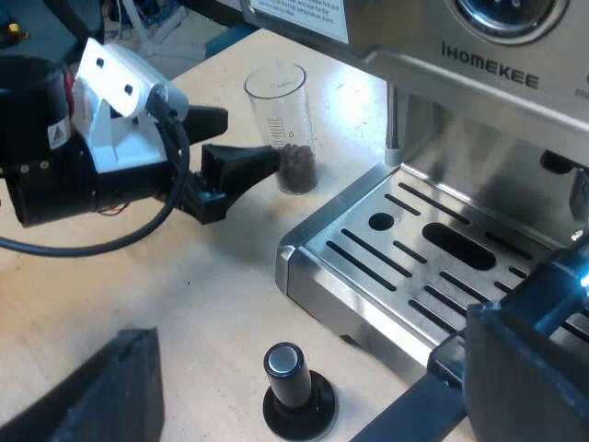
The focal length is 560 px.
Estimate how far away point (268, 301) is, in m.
0.456
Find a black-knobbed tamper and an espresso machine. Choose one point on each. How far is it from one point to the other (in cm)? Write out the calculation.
Black-knobbed tamper: at (296, 387), depth ≈ 34.6 cm
Espresso machine: at (487, 65), depth ≈ 19.2 cm
Difference in the image plane ≈ 16.6 cm
Depth difference = 34.6 - 19.2 = 15.4 cm
Distance = √(difference in the image plane² + depth difference²) = √(16.6² + 15.4²) = 22.6 cm
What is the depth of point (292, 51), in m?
0.714
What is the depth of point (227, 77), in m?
0.695
